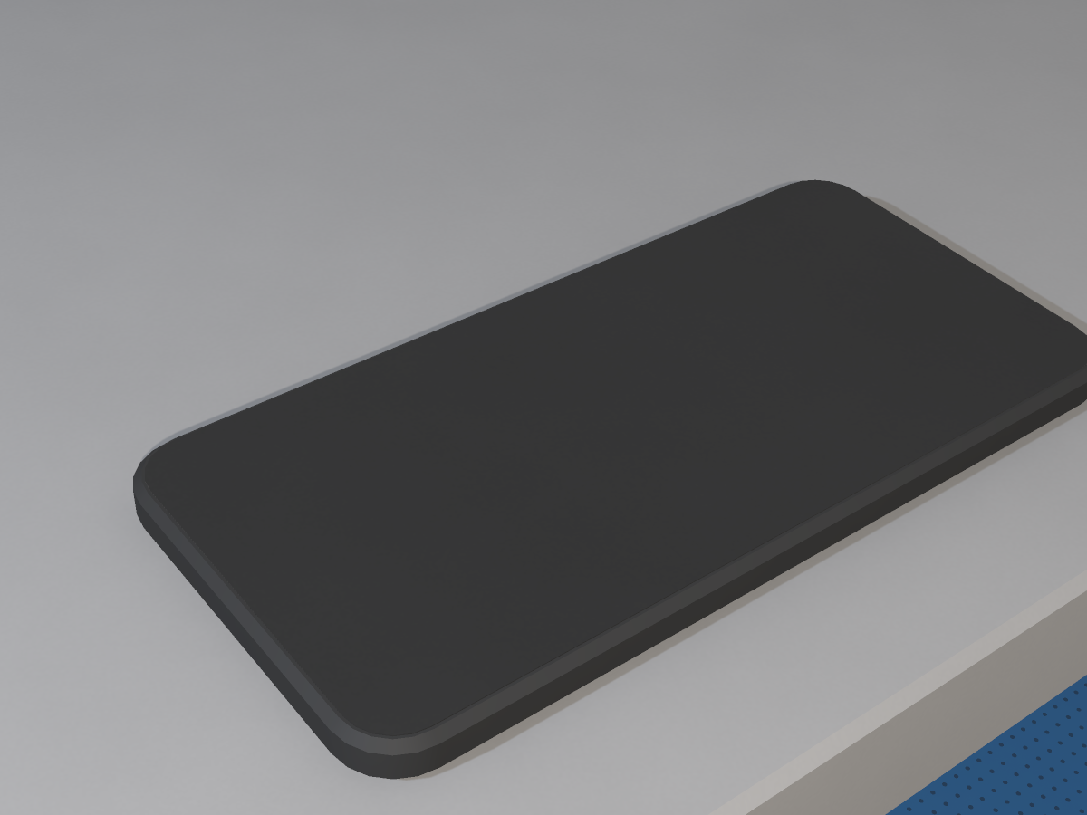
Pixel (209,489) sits 10.3 in from the camera.
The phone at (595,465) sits 10.6 in from the camera.
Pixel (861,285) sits 12.3 in from the camera.
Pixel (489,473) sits 10.5 in from the camera.
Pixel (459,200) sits 13.6 in from the camera.
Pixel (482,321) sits 11.8 in from the camera.
